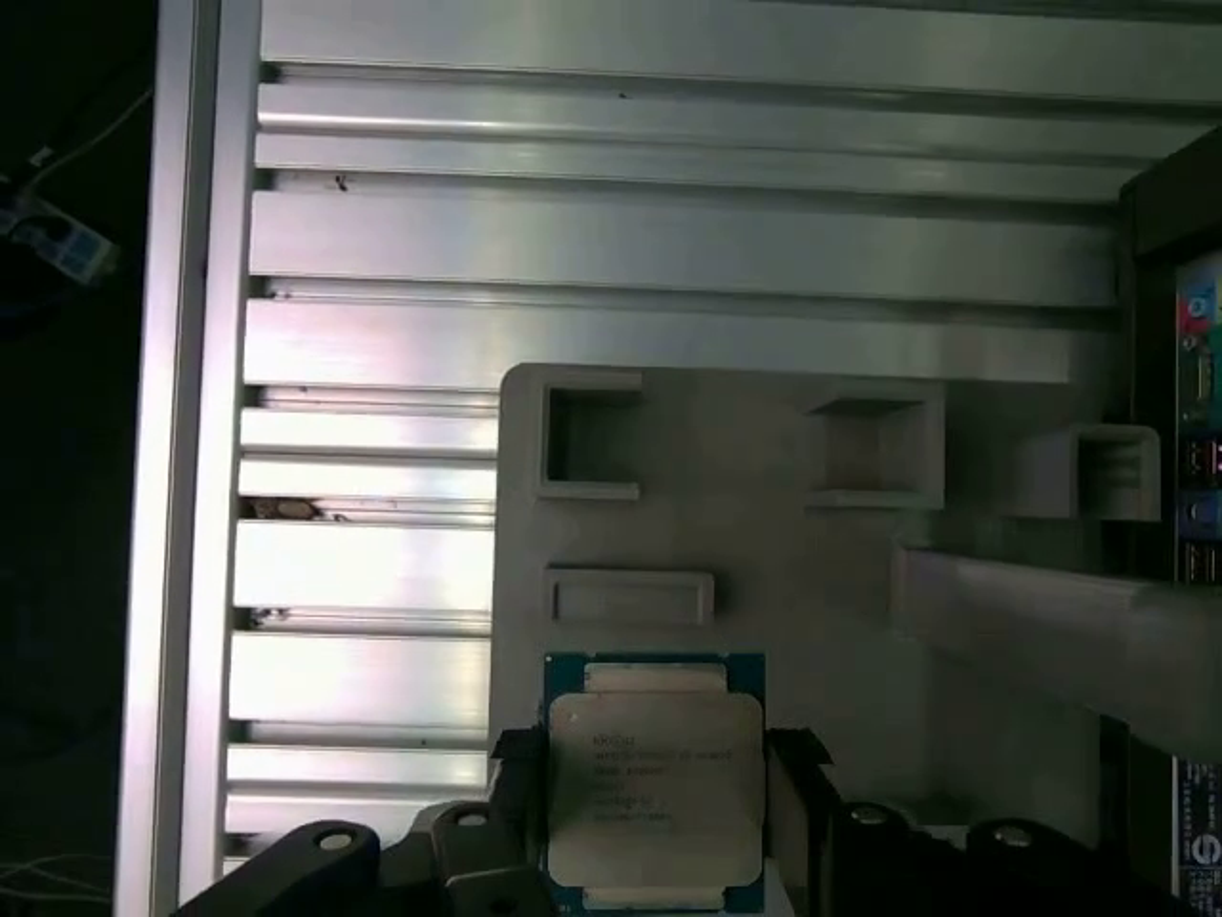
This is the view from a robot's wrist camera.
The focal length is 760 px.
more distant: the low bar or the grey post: the low bar
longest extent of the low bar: 5.5 centimetres
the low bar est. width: 1.8 centimetres
